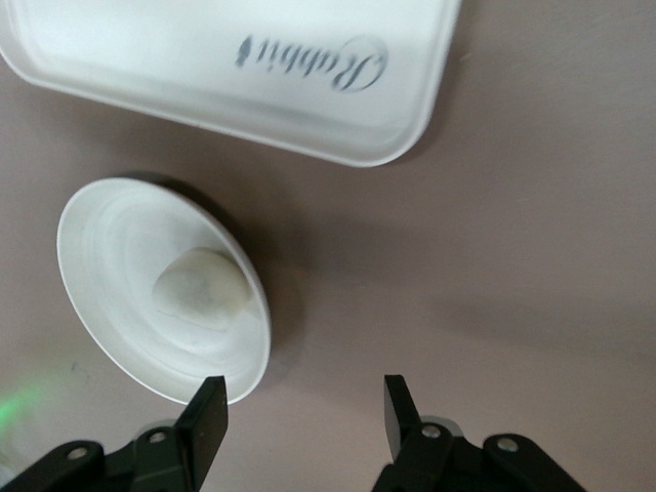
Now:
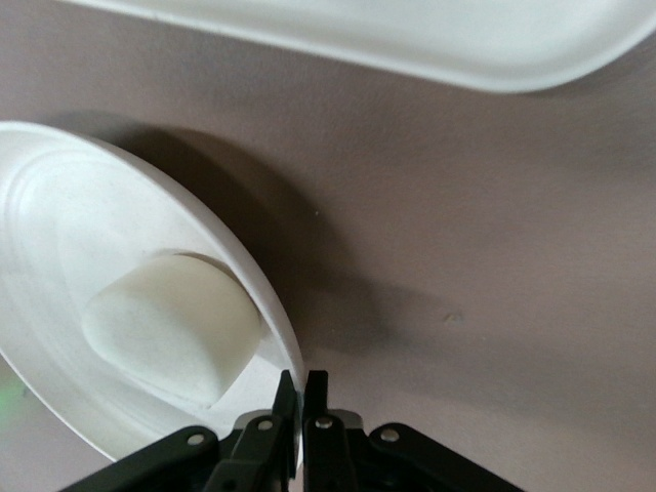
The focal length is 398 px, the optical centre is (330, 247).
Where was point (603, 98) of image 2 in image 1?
[412, 168]
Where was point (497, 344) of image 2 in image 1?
[385, 300]
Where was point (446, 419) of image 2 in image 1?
[364, 354]
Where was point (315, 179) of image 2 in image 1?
[281, 206]
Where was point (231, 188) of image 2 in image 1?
[234, 211]
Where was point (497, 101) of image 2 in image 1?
[367, 168]
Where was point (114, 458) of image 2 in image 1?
[151, 391]
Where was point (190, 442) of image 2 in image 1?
on the gripper
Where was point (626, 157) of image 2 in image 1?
[427, 195]
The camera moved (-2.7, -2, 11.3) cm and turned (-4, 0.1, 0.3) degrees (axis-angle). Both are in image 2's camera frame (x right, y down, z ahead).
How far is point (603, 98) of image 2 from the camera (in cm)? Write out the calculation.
Match in image 1: (412, 168)
Lens distortion: small
Corrected for the turn = (412, 168) rotated by (4, -0.1, -0.3) degrees = (412, 138)
Shift in x = 412 - 603 = -191 px
Pixels from centre = 412 - 330 = 82 px
Depth = (focal length * move right - pixels from centre * move ahead) / shift = (398 * (-2.7) - 82 * 11.3) / (-191) = (-1074.6 - 926.6) / (-191) = -2001.2 / (-191) = 10.5 cm
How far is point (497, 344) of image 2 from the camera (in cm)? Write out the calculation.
Match in image 1: (385, 300)
Lens distortion: small
Corrected for the turn = (385, 300) rotated by (4, -0.1, -0.3) degrees = (384, 272)
Shift in x = 384 - 497 = -113 px
Pixels from centre = 384 - 330 = 54 px
Depth = (focal length * move right - pixels from centre * move ahead) / shift = (398 * (-2.7) - 54 * 11.3) / (-113) = (-1074.6 - 610.2) / (-113) = -1684.8 / (-113) = 14.9 cm
